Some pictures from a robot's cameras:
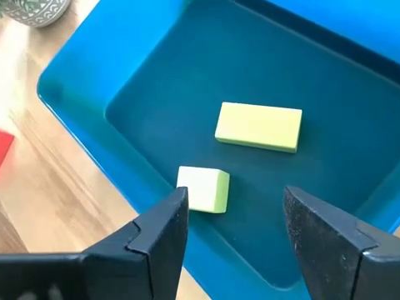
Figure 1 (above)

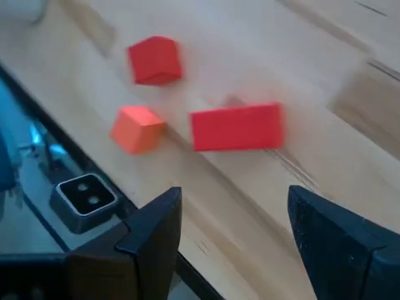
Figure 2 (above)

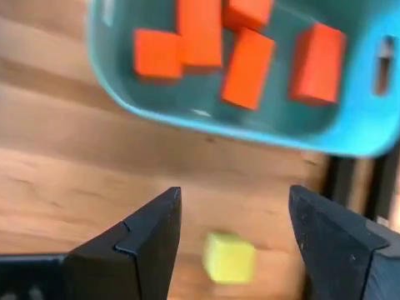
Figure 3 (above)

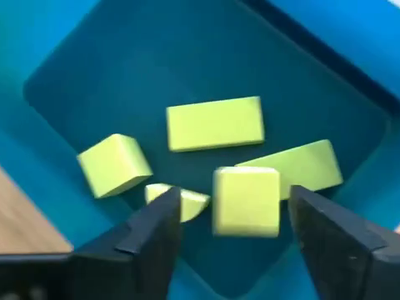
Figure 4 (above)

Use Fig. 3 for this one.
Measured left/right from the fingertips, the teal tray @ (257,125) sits 3 centimetres to the right.
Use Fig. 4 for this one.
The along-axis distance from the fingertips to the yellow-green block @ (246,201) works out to 2 centimetres.
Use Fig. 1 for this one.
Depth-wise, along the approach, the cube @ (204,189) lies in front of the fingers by 7 centimetres.
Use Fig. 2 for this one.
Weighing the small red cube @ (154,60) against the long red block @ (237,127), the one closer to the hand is the long red block.
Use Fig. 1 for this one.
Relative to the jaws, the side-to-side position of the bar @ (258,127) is 2 centimetres to the right.
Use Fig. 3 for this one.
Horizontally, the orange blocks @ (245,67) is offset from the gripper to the right.
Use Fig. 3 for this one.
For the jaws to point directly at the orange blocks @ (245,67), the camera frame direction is up.
